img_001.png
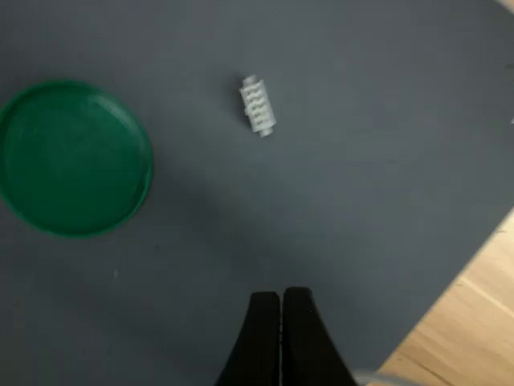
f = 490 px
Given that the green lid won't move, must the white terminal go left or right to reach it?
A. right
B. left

B. left

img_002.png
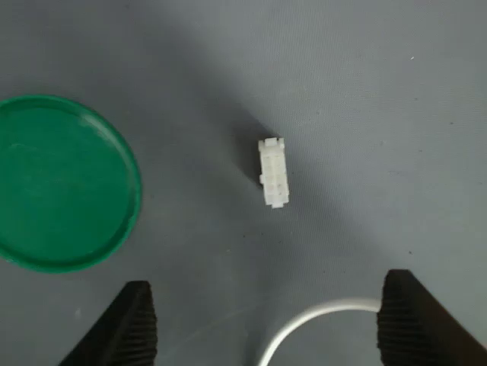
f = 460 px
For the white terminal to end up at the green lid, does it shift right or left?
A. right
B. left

B. left

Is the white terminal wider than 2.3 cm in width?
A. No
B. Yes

A. No

